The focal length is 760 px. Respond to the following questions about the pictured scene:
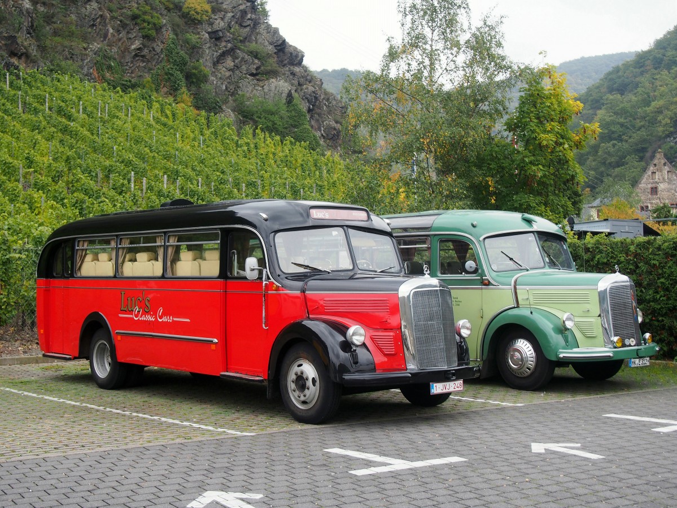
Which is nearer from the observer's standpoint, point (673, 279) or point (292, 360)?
point (292, 360)

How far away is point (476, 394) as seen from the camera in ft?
38.3

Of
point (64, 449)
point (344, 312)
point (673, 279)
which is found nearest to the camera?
point (64, 449)

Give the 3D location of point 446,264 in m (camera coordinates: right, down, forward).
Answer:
(1.88, 0.18, 13.24)

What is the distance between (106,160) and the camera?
41.9 meters

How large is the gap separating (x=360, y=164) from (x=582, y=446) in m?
22.1

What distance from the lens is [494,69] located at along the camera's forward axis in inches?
1162

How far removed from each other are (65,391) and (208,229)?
13.1 feet

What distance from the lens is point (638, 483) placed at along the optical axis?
20.6 ft

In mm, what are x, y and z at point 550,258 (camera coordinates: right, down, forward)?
(3645, 78, 13126)

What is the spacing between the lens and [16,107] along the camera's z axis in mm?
50742

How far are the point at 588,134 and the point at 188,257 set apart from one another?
2109 cm

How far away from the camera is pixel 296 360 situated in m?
9.36

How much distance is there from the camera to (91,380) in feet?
45.9

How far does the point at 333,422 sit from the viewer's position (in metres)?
9.37

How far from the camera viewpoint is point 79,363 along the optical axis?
54.5 ft

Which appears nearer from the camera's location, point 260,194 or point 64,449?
point 64,449

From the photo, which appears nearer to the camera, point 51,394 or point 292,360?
point 292,360

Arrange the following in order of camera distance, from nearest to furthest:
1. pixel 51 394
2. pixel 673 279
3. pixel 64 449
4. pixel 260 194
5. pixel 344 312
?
pixel 64 449, pixel 344 312, pixel 51 394, pixel 673 279, pixel 260 194

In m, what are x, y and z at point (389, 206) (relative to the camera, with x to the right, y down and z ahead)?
(1.90, -1.77, 28.50)

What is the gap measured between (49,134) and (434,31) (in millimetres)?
23927

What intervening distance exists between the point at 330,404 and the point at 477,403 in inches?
109

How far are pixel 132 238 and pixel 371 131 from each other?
60.2ft
